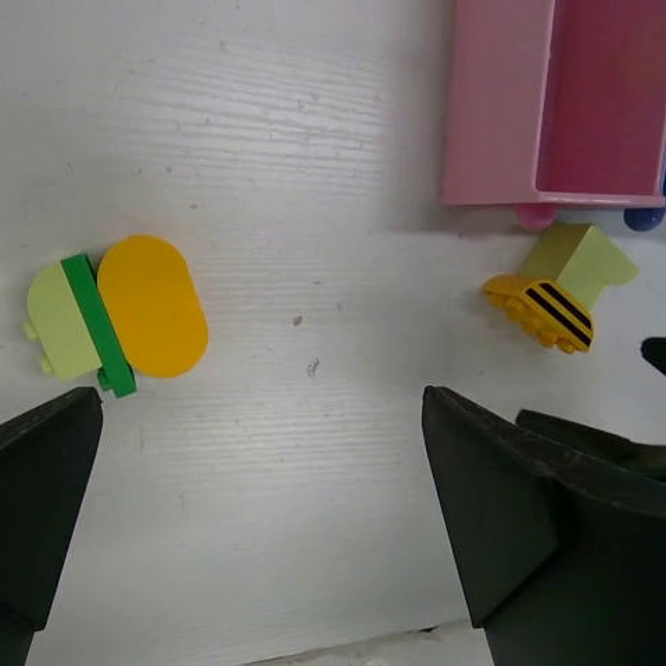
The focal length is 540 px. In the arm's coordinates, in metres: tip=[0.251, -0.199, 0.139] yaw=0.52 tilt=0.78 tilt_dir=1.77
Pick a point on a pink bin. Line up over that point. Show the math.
Pink bin: at (562, 83)
Where the gripper would land: (198, 344)
Error right in the image ≈ 0.210 m
Error up in the image ≈ 0.133 m
Image right, in the arm's axes = (cos(yaw), sin(yaw)) = (cos(0.52), sin(0.52)) = (0.868, 0.497)
Image up, in the arm's axes = (-sin(yaw), cos(yaw)) = (-0.497, 0.868)
Move = error right · image right + error up · image up = 0.210 · (0.868, 0.497) + 0.133 · (-0.497, 0.868) = (0.116, 0.220) m
Goal = tip + move = (0.251, -0.199) + (0.116, 0.220) = (0.367, 0.021) m
Length of the move = √(0.116² + 0.220²) = 0.249 m
Lined up to begin with (within 0.02 m)? 0.249 ≥ 0.02, so no
